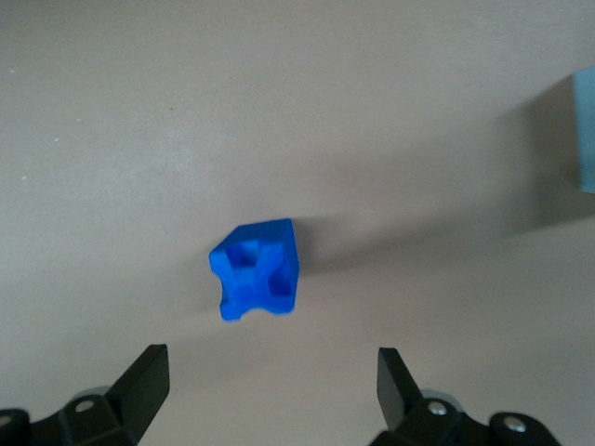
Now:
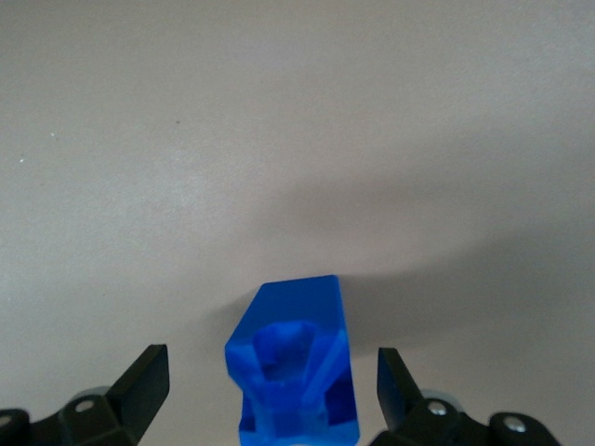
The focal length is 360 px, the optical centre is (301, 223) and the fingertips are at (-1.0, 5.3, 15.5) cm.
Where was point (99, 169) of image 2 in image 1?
[115, 145]
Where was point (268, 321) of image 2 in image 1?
[236, 240]
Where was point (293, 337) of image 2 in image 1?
[252, 250]
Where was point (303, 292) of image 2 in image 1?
[264, 228]
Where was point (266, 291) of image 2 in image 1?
[238, 229]
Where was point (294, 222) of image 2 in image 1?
[259, 181]
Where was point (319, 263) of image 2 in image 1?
[278, 210]
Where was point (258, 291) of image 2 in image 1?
[233, 230]
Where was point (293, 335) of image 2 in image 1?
[252, 249]
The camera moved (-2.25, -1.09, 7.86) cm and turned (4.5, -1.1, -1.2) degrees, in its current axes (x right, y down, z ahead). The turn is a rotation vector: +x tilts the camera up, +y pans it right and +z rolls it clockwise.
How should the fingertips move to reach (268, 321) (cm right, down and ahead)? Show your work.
Match in image 1: (236, 240)
Lens distortion: small
Corrected for the turn = (236, 240) rotated by (-4.5, 1.1, 1.2) degrees = (242, 267)
Parallax in y = 267 - 321 = -54 px
Pixels from centre = 267 - 223 = 44 px
Depth = (focal length * move down - pixels from centre * move ahead) / parallax = (360 * (-1.09) - 44 * 7.86) / (-54) = (-392.4 - 345.84) / (-54) = -738.24 / (-54) = 13.7 cm
Right of the camera = (x - centre x) * depth / focal length = (268 - 301) * 13.7 / 360 = -1.3 cm
Down from the camera = (y - centre y) * depth / focal length = (321 - 223) * 13.7 / 360 = 3.7 cm
From the fingertips = (right, down, depth) - fingertips = (-1.3, 3.7, 13.7) - (-1.0, 5.3, 15.5) = (-0.3, -1.6, -1.8) cm
Between the fingers? no
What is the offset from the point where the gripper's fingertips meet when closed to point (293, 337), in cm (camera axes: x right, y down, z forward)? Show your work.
Match in image 1: (252, 250)
Lens distortion: small
Corrected for the turn = (252, 250) rotated by (-4.5, 1.1, 1.2) degrees = (258, 278)
Parallax in y = 278 - 337 = -59 px
Pixels from centre = 278 - 223 = 55 px
Depth = (focal length * move down - pixels from centre * move ahead) / parallax = (360 * (-1.09) - 55 * 7.86) / (-59) = (-392.4 - 432.3) / (-59) = -824.7 / (-59) = 14.0 cm
Right of the camera = (x - centre x) * depth / focal length = (293 - 301) * 14.0 / 360 = -0.3 cm
Down from the camera = (y - centre y) * depth / focal length = (337 - 223) * 14.0 / 360 = 4.4 cm
From the fingertips = (right, down, depth) - fingertips = (-0.3, 4.4, 14.0) - (-1.0, 5.3, 15.5) = (0.7, -0.9, -1.5) cm
Between the fingers? maybe
